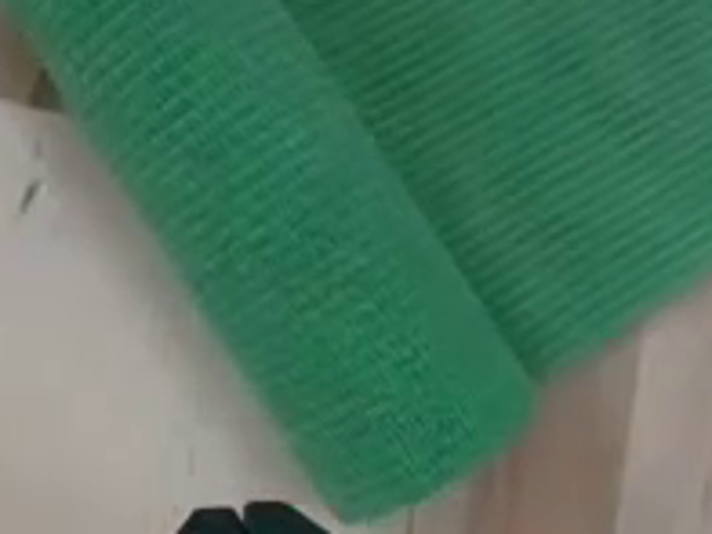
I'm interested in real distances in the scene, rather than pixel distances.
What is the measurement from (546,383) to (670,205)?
0.139 ft

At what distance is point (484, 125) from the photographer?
0.225 m

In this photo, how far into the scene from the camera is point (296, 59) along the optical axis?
194mm

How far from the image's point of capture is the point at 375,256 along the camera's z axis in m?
0.190

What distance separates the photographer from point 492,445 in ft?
0.639

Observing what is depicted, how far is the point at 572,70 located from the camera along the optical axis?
0.232 m

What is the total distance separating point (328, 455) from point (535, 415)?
4.9 centimetres

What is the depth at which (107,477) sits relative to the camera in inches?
7.57

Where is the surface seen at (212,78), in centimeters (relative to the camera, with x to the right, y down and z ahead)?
(-2.3, -2.9, 18.5)

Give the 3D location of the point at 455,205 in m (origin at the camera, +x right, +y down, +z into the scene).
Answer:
(0.017, -0.011, 0.220)

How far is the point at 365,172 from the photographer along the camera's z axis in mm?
195

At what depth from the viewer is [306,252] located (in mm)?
186

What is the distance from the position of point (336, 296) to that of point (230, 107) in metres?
0.034

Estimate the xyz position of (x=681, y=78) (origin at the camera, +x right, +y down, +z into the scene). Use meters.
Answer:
(0.060, -0.035, 0.241)

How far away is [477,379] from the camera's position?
0.640 feet
